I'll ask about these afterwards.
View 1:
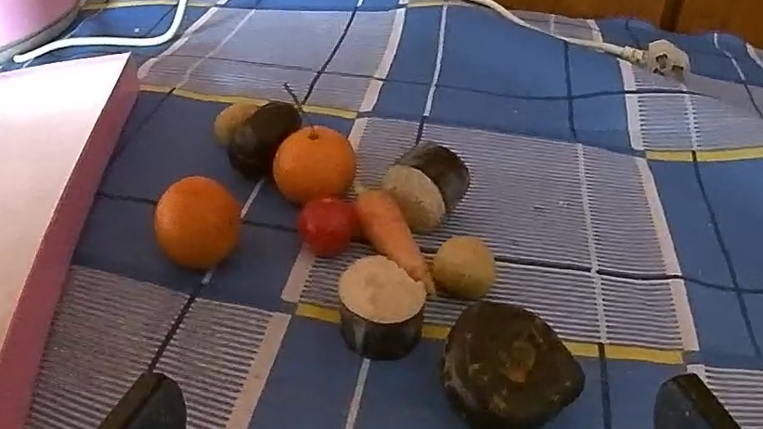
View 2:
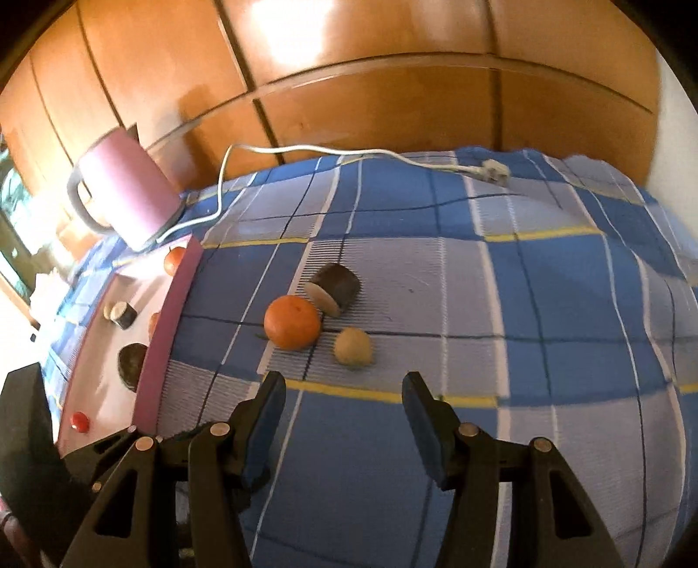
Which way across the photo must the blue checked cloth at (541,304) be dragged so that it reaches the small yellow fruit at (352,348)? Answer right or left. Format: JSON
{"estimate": "left"}
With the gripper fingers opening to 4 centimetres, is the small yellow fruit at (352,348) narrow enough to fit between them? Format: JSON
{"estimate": true}
